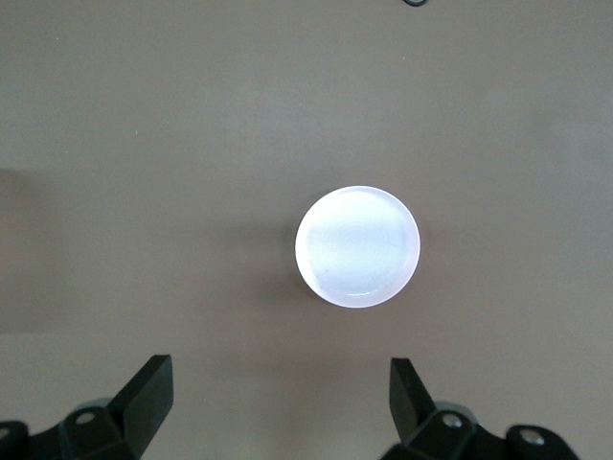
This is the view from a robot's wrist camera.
How far ahead of the fingertips is the pale plate at <357, 245>, measured along the gripper's pointing direction? A rough figure will do.
=> 16 inches
Find the left/right offset of the pale plate at <357, 245> relative to the tips of the gripper. A rough figure will do.
=> right by 4 inches
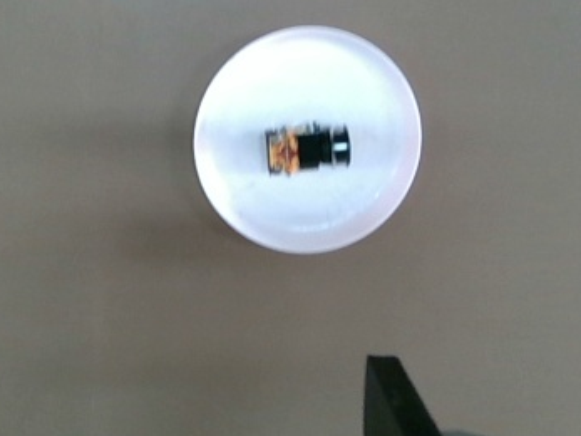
How far ahead of the fingertips is the orange switch at <307, 148>, measured along the gripper's pointing direction? A rough figure will do.
=> 14 inches
Find the left/right offset of the orange switch at <307, 148> relative to the tips of the gripper. A rough figure will do.
=> right by 3 inches
